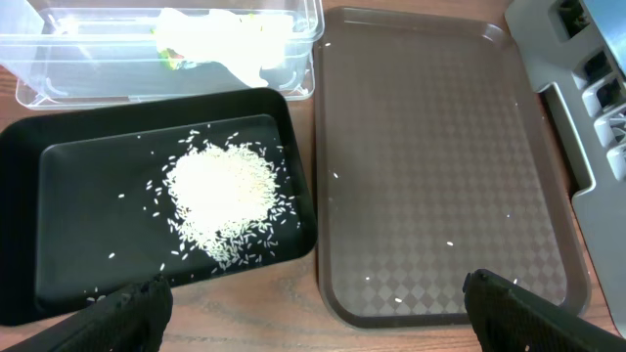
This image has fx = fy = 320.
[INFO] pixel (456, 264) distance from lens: 14 in
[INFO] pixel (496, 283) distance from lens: 3 in
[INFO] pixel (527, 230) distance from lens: 15 in
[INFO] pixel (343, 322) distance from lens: 12 in
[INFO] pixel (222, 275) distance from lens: 11 in
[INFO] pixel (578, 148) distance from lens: 15 in
